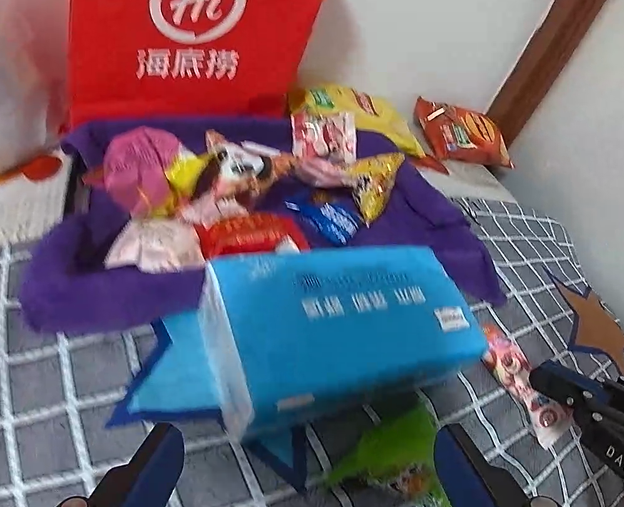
If I drew a straight line from the purple towel located at (79, 292) to the red Haidilao paper bag located at (198, 4), how long would it be in millimeters? No need to be exact. Answer in a sentence. Answer: Taking depth into account, the purple towel located at (79, 292) and the red Haidilao paper bag located at (198, 4) are 265 millimetres apart.
Tell which is farther away: the purple towel located at (79, 292) or the red Haidilao paper bag located at (198, 4). Answer in a sentence. Answer: Ranking the purple towel located at (79, 292) and the red Haidilao paper bag located at (198, 4) by depth, the farther comes out as the red Haidilao paper bag.
Compared with point (319, 29), is the green triangular snack bag located at (395, 455) closer to the camera? True or false? Answer: True
i need the depth for the blue tissue pack located at (336, 330)
In millimeters, please. No need to be exact. Answer in a sentence. Answer: From the viewpoint of this photo, the blue tissue pack located at (336, 330) is 185 millimetres away.
From this vantage point, how far off is point (608, 187) in millimeters? No need to be exact. Answer in a sentence. Answer: Along the camera's viewing axis, point (608, 187) is 504 millimetres out.
Which sits in front relative to the camera, point (114, 163) or point (442, 27)? Answer in a sentence. Answer: Looking at point (114, 163) and point (442, 27), what sits nearer the lens is point (114, 163).
Estimate depth: point (296, 333). In millimeters, please. No need to be exact. Answer in a sentence. Answer: Point (296, 333) appears at a camera distance of 177 millimetres.
